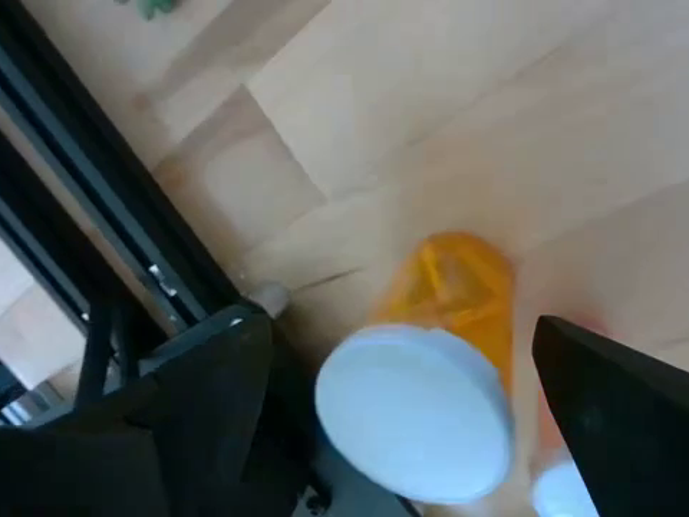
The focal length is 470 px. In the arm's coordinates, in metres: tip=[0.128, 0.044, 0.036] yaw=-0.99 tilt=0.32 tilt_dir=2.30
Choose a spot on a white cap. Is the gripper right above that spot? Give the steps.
White cap: at (414, 414)
Where the gripper would land: (401, 343)
Offset right in the picture ≈ 0.006 m
Offset up in the picture ≈ -0.009 m
Picture right, in the arm's axes = (cos(yaw), sin(yaw)) = (cos(-0.99), sin(-0.99)) = (0.549, -0.836)
Picture up, in the arm's axes = (-sin(yaw), cos(yaw)) = (0.836, 0.549)
Move = offset right · picture right + offset up · picture up = 0.006 · (0.549, -0.836) + (-0.009) · (0.836, 0.549) = (-0.004, -0.010) m
Target = tip + move = (0.128, 0.044) + (-0.004, -0.010) = (0.124, 0.034) m
Length of the move = √((-0.004)² + (-0.010)²) = 0.011 m
Lined up (within 0.02 m)? 0.011 < 0.02, so yes
